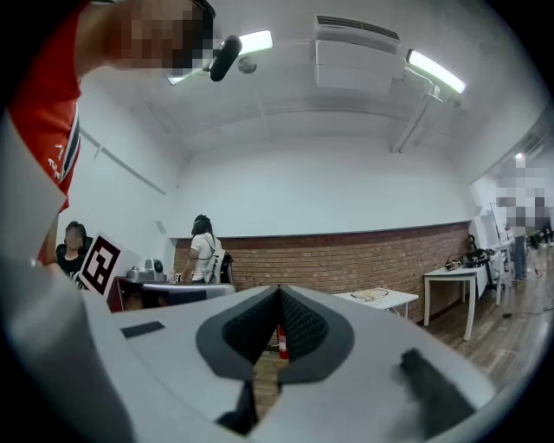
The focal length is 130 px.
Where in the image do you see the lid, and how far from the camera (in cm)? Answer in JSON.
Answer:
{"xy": [375, 295], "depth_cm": 83.8}

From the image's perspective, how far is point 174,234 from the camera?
1.801m

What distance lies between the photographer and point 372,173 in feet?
5.437

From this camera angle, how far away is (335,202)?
158.9 centimetres

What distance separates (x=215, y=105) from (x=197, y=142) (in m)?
0.845

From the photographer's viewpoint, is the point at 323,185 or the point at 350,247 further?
the point at 323,185

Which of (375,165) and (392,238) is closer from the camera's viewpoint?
(392,238)

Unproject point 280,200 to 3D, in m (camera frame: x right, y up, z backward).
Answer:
(0.032, 0.274, -1.699)

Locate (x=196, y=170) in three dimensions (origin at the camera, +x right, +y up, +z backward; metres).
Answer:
(-1.549, 0.972, -2.156)

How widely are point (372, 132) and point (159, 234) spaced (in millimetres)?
4128

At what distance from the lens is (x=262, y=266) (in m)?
1.600

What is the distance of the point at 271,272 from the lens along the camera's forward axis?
156.4cm

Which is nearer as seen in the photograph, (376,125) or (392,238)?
(392,238)

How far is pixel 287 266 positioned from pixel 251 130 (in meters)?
2.239

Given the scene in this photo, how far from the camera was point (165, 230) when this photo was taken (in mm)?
1814

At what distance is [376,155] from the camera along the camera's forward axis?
175.6cm

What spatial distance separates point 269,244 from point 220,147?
2103 millimetres

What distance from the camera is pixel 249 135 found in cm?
205.2
